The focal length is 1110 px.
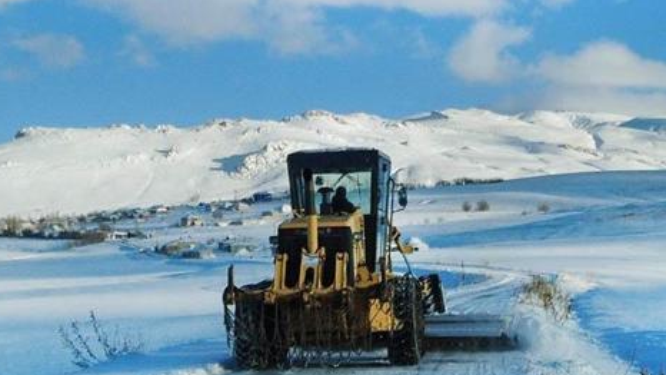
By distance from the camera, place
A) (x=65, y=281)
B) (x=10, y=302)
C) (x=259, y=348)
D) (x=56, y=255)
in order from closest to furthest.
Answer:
1. (x=259, y=348)
2. (x=10, y=302)
3. (x=65, y=281)
4. (x=56, y=255)

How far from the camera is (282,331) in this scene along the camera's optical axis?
14.4 metres

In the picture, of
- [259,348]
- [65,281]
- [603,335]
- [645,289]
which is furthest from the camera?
[65,281]

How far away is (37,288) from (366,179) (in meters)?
30.4

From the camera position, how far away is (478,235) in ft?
208

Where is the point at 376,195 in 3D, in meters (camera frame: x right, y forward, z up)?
(0.62, 15.90, -0.11)

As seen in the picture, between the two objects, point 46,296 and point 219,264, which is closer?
point 46,296

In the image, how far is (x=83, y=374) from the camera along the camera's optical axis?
1385 centimetres

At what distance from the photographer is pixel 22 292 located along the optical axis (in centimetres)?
4121

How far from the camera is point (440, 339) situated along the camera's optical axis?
58.1 feet

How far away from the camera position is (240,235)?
79054 mm

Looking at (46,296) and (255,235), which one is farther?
(255,235)

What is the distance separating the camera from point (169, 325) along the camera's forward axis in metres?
24.9

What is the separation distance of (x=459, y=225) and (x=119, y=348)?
54.7 metres

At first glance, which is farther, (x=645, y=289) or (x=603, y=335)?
(x=645, y=289)

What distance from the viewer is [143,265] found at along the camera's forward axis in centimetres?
5777

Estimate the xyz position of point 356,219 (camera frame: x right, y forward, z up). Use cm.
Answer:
(33, 1543, -45)

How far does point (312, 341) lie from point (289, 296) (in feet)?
2.12

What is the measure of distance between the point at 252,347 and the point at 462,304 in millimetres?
12788

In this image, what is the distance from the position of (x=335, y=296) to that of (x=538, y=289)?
12.8 m

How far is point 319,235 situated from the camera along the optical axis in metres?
14.9

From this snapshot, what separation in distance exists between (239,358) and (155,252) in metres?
53.5

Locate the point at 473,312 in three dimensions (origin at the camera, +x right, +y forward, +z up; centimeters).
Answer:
(285, 2248, -253)
